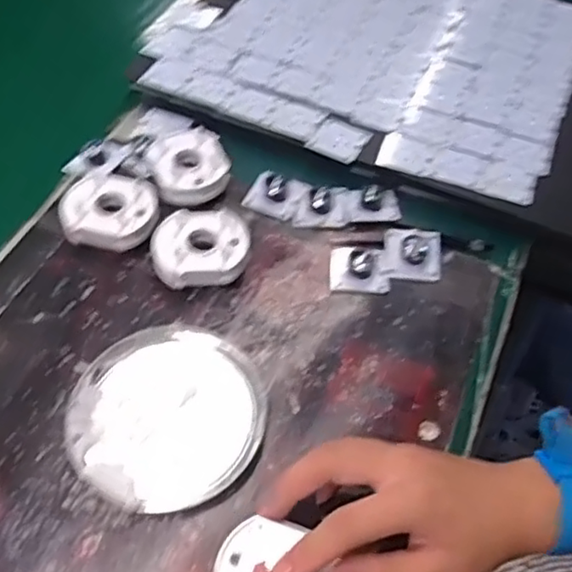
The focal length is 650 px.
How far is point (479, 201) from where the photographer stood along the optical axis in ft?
1.80

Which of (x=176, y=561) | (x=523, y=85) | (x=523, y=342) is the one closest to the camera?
(x=176, y=561)

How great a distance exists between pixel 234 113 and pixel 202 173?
0.269 feet

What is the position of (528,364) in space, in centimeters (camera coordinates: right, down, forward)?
(43.5, 14.0, 116.2)

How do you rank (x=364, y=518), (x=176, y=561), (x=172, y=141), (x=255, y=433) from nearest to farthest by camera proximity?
(x=364, y=518) → (x=176, y=561) → (x=255, y=433) → (x=172, y=141)

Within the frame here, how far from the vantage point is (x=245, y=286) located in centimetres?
51.4

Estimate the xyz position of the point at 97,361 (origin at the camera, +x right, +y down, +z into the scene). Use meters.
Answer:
(-0.134, 0.054, 0.462)

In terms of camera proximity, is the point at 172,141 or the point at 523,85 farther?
the point at 523,85

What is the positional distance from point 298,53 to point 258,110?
0.10 m

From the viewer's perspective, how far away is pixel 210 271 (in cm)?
48.9

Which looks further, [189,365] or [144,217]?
[144,217]

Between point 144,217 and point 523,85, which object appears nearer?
point 144,217

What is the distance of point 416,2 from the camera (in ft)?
2.38

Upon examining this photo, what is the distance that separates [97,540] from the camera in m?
0.40

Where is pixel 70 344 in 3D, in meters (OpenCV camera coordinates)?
(-0.157, 0.043, 0.475)

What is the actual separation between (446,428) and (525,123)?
31.9 cm

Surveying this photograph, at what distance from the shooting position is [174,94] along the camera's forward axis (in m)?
0.61

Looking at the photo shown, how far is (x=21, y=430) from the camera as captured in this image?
43.5 cm

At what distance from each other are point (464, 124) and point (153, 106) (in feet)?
0.97

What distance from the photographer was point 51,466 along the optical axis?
422 mm

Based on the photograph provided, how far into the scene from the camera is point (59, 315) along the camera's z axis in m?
0.49

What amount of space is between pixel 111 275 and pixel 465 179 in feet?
1.00

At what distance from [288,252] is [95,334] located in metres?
0.17
